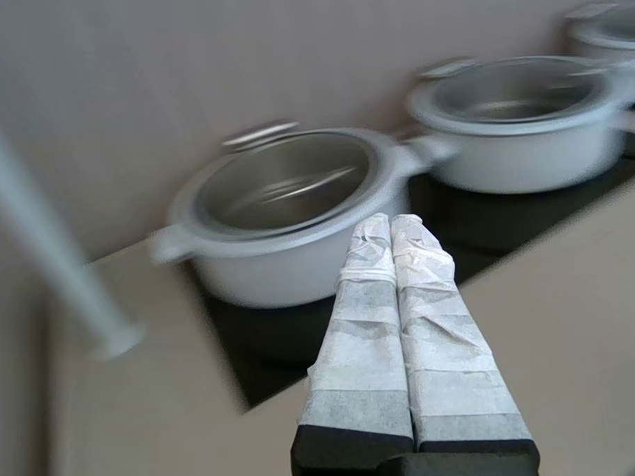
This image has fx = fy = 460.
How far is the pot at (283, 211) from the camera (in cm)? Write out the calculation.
True size ≈ 35.0 cm
Endpoints: (211, 292), (358, 129)
Apparent size = √((358 − 211)² + (292 − 129)²) = 219 px
Depth = focal length × true size ÷ apparent size = 460 × 35.0 ÷ 219 = 73.5 cm
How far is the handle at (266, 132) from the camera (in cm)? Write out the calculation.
True size ≈ 14.3 cm
Endpoints: (225, 147), (298, 122)
Apparent size = √((298 − 225)² + (147 − 122)²) = 77 px
Depth = focal length × true size ÷ apparent size = 460 × 14.3 ÷ 77 = 85.4 cm
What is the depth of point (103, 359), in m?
0.61
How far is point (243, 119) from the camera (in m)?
0.82
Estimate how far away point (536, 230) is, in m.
0.67
